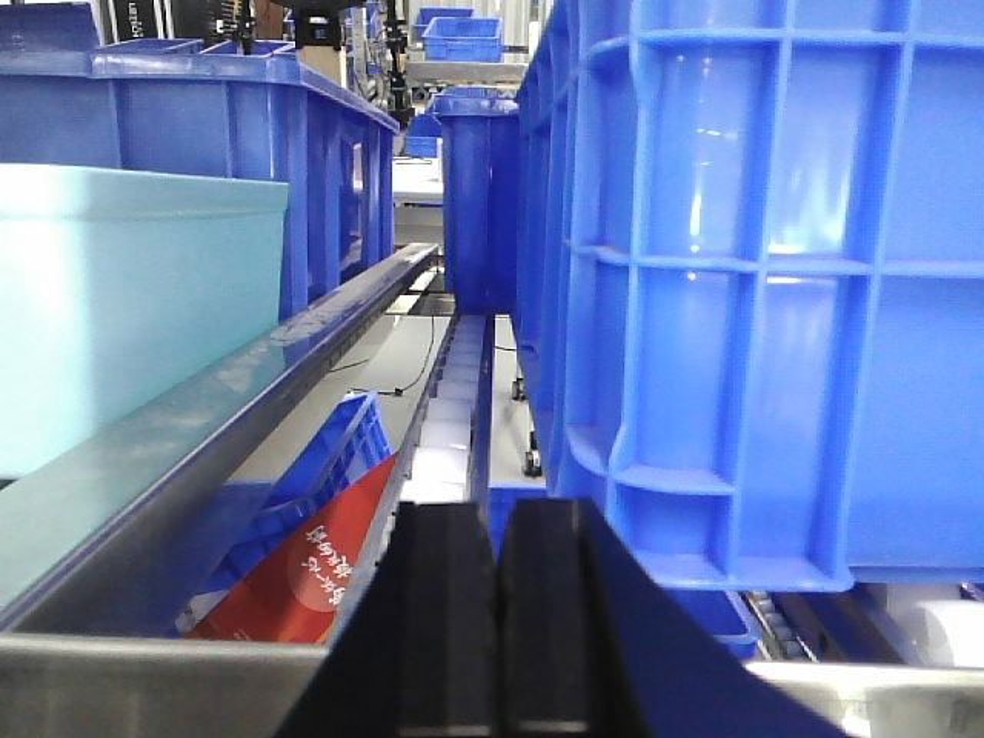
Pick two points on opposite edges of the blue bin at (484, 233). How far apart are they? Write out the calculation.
Actual span ≈ 17.4 cm
Edge pixels: (474, 96), (490, 313)
Apparent span = √((490 - 474)² + (313 - 96)²) = 218 px
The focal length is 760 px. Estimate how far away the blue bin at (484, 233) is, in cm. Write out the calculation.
Depth = focal length · actual span / apparent span = 760 · 17.4 / 218 = 60.7 cm
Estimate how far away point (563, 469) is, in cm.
24.2
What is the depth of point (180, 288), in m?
0.334
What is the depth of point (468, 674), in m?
0.073
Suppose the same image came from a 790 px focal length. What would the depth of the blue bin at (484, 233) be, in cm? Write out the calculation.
Depth = focal length · actual span / apparent span = 790 · 17.4 / 218 = 63.1 cm
